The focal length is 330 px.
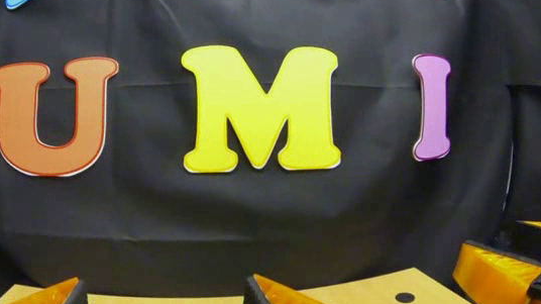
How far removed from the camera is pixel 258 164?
2.191 ft

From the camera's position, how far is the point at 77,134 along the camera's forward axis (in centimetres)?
56.1

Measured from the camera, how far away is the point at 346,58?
28.35 inches

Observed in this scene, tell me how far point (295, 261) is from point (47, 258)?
0.567 metres

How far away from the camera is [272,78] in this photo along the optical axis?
0.670 m

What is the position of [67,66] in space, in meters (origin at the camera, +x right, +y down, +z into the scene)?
(-0.408, -0.209, 0.547)

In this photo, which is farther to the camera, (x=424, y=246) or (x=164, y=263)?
(x=424, y=246)

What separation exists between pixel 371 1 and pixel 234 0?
1.233 feet

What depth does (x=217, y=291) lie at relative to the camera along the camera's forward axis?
668mm

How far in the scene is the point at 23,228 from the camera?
533 millimetres

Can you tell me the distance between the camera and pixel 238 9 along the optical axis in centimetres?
64.2

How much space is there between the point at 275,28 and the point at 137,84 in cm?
32.8

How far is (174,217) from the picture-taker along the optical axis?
626 mm

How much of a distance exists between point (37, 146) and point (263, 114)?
0.484 metres

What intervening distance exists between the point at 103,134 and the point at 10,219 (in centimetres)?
31.8

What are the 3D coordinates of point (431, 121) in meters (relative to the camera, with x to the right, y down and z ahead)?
(0.429, -0.085, 0.769)

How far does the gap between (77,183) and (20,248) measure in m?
0.241

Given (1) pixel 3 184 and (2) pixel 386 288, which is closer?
(1) pixel 3 184

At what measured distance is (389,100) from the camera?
2.434 feet

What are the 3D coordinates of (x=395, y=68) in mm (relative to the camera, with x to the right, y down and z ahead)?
(326, -229, 749)
